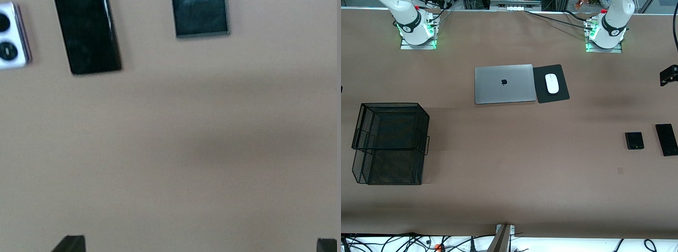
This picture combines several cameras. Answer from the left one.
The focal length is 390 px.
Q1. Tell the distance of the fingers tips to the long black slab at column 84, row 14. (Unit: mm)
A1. approximately 439 mm

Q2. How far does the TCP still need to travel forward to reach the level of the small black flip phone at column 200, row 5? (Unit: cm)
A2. approximately 35.9 cm

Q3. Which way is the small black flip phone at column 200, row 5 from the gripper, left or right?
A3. left

